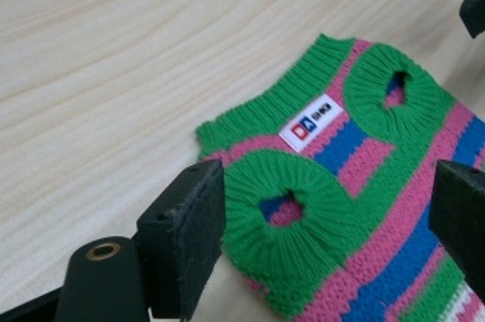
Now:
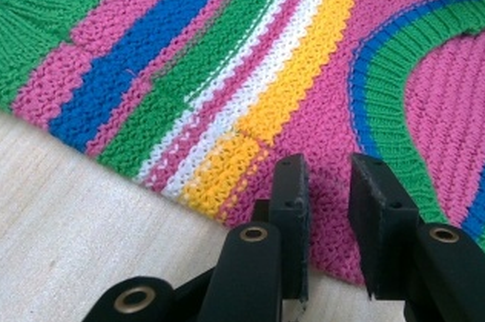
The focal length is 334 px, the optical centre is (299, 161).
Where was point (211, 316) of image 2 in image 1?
on the gripper
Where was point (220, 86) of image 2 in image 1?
out of view
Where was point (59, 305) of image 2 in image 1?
out of view
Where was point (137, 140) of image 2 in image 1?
out of view
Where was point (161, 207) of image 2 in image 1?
out of view
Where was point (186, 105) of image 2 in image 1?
out of view
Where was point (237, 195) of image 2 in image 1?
out of view
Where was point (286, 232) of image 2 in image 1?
on the gripper
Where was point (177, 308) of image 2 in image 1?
on the gripper
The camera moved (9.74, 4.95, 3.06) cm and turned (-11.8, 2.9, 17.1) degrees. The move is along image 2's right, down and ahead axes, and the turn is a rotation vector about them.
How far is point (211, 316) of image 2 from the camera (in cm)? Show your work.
Same point in image 1: it moves with the camera, so can't triangulate
Depth by eye ~ 4.9 cm
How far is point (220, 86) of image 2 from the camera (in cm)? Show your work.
Same point in image 1: out of view, so can't triangulate
Depth by eye ~ 10.5 cm
